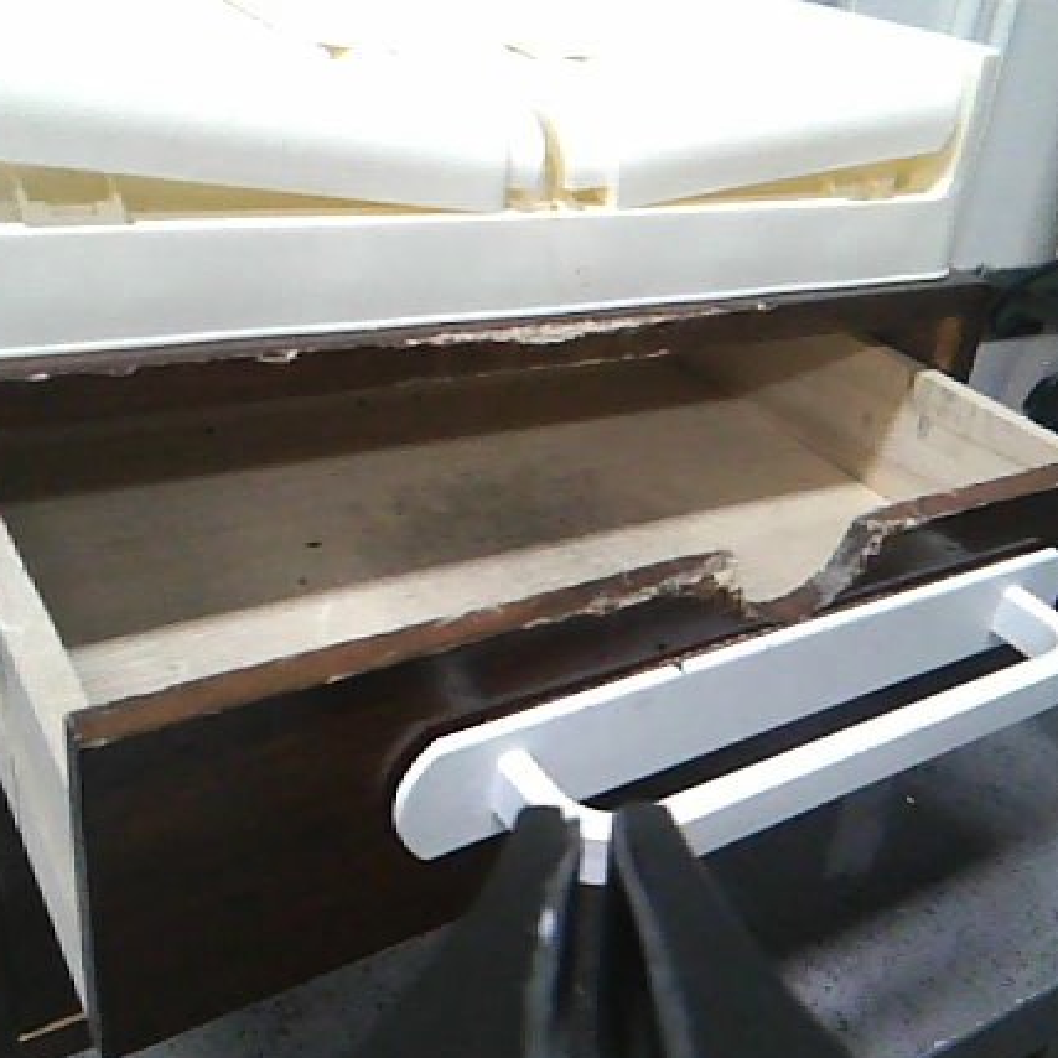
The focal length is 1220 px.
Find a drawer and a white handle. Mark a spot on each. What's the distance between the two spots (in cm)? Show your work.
Drawer: pixel (234, 605), depth ≈ 33.7 cm
White handle: pixel (603, 737), depth ≈ 25.3 cm
Offset in the image plane ≈ 10.4 cm
Depth offset = 33.7 - 25.3 = 8.4 cm
Total distance = √(offset in the image plane² + depth offset²) = √(10.4² + 8.4²) = 13.4 cm
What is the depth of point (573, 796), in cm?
25.6
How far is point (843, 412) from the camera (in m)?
0.464
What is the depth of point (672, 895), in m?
0.093
